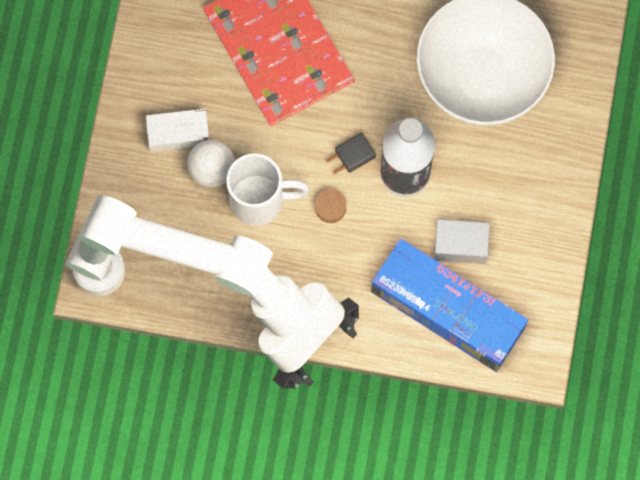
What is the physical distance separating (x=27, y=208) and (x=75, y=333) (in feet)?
0.762

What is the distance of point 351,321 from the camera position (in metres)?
3.110

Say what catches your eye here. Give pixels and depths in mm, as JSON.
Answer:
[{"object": "box", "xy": [177, 129], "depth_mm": 3281}, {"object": "book", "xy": [279, 53], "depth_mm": 3328}]

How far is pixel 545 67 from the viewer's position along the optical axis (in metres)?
3.288

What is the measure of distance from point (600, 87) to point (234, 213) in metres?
0.538

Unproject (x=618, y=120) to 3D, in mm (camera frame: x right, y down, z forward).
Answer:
(509, -204, 4092)

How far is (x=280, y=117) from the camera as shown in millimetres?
3306

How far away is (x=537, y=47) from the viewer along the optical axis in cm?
330.4

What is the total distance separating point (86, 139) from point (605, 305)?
922mm

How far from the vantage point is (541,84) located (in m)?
3.285

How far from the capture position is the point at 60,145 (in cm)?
408.2

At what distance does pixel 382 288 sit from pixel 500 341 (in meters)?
0.171

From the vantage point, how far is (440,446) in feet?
12.988

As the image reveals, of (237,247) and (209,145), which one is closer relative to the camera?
(237,247)

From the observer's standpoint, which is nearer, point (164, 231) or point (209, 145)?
point (164, 231)

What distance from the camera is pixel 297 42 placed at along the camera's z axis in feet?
10.931

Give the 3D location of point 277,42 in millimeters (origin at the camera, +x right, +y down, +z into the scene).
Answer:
(-59, -274, 3332)
